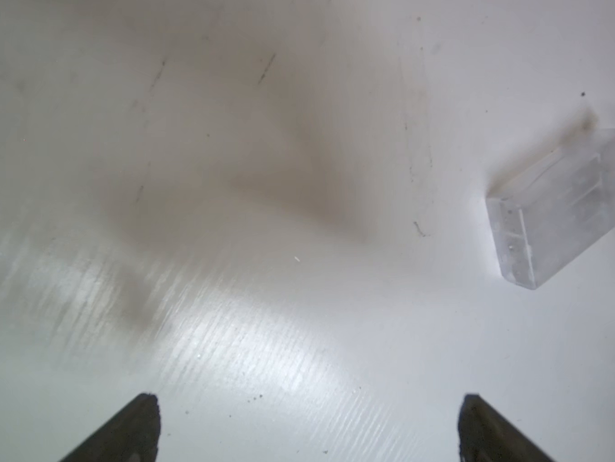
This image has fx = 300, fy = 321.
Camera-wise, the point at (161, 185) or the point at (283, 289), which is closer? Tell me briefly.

That would be the point at (161, 185).

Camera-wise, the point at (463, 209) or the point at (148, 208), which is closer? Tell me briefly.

That would be the point at (148, 208).

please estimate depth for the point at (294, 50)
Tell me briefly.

Around 11.4 centimetres.

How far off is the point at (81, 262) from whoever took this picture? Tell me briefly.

Roughly 10.6 centimetres from the viewpoint.

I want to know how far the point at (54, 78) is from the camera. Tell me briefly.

9.4 centimetres.

